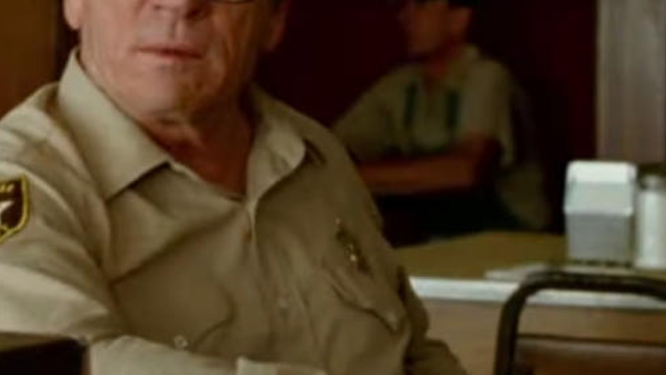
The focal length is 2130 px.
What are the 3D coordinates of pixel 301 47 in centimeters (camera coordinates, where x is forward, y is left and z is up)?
(705, 11, 46)

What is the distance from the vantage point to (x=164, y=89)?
2074 millimetres

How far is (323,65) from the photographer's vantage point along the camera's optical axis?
7157mm

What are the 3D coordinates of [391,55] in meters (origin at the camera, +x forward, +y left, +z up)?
(7.43, -0.20, 0.46)

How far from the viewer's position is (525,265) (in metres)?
3.85

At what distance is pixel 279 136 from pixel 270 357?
0.30 metres

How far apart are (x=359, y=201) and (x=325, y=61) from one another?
15.9ft

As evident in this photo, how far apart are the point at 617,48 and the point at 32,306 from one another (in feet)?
15.7

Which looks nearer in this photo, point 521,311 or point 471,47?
point 521,311

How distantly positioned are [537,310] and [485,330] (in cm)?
10

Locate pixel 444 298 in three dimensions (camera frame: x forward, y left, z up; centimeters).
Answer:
(368, -19, -19)

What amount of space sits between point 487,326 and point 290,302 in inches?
62.8

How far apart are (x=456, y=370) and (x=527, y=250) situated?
6.17 feet

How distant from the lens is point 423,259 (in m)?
3.97

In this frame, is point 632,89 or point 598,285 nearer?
point 598,285

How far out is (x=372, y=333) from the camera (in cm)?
218

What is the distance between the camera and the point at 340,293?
2.15 m

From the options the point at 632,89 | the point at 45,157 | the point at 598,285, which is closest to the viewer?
the point at 45,157

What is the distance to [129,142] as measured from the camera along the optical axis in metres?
2.04

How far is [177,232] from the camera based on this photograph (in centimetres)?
203

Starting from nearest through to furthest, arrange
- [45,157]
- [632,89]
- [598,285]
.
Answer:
[45,157]
[598,285]
[632,89]

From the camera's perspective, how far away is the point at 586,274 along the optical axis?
3434mm
